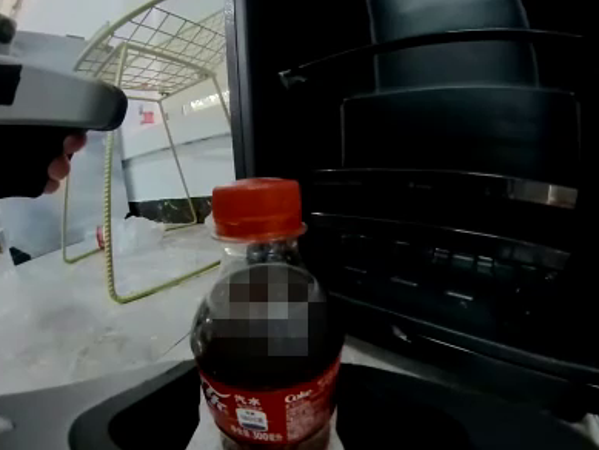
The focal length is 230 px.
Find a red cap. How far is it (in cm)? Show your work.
Position in the image: (251, 210)
Edges: (258, 179), (258, 241)
Size in pixels = 241 − 179 = 62 px
Actual size ≈ 2.0 cm
Depth = focal length × actual size ÷ size in pixels = 230 × 2.0 ÷ 62 = 7.4 cm
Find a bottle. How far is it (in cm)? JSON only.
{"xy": [265, 333], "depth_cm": 7.2}
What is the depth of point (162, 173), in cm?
83.6
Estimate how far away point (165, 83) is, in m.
0.505
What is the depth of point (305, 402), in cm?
7.3
